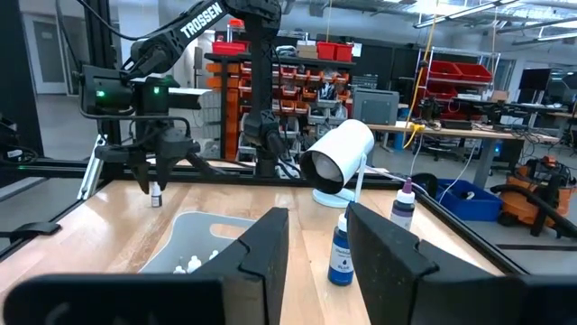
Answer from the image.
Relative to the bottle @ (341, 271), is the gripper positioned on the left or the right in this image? left
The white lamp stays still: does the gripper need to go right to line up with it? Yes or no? yes
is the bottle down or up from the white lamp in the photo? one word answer down
